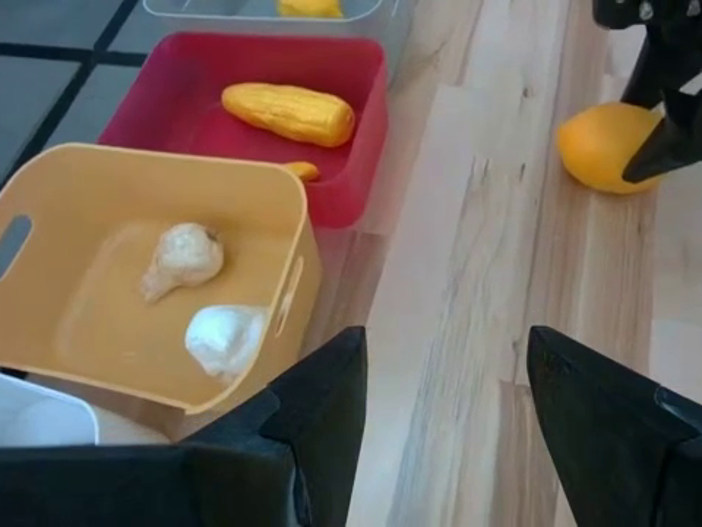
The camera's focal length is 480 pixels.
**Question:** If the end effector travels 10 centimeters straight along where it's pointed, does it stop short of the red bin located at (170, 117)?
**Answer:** yes

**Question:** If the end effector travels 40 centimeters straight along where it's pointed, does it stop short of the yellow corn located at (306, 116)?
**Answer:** no

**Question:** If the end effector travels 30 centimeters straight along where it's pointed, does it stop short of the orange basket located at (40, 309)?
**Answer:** no

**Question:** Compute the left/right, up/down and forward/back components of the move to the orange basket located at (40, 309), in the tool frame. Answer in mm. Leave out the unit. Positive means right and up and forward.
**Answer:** -258, -80, 193

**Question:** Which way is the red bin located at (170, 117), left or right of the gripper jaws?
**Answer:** left

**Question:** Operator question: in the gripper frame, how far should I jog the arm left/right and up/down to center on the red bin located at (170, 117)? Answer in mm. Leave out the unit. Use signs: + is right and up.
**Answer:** -202, 40

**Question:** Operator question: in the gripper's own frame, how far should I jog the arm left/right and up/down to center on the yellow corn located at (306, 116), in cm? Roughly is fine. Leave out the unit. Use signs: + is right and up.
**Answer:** -8, 4

